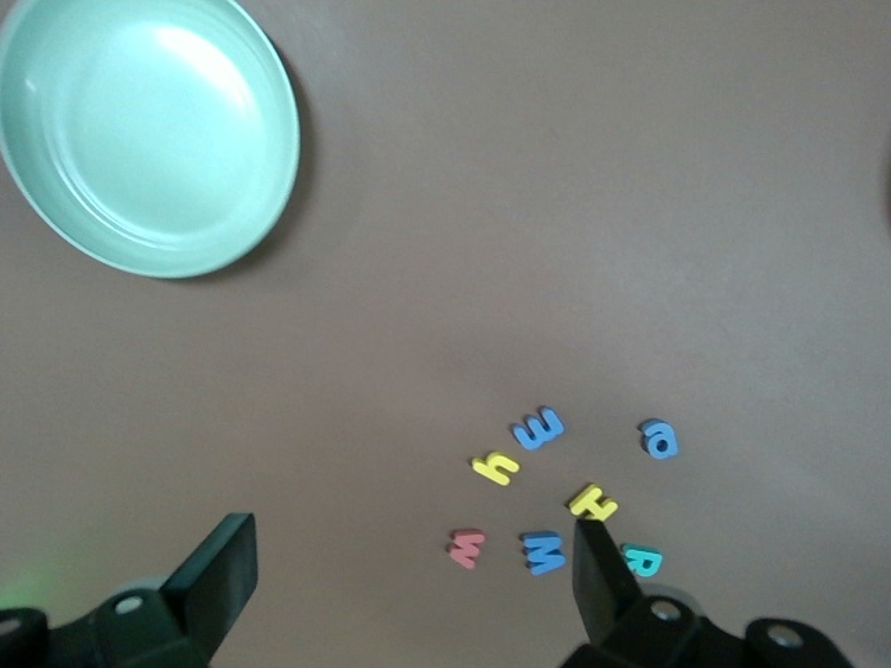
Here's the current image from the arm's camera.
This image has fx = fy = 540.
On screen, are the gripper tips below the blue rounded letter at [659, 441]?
yes
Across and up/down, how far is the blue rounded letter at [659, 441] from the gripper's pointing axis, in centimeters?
18.7 cm right, 4.9 cm down
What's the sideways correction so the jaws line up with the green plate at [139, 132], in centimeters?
20.8 cm left
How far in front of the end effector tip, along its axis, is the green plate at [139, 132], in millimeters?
229 mm
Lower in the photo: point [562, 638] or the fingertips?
point [562, 638]
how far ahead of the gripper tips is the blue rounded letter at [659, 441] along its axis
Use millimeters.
288 mm
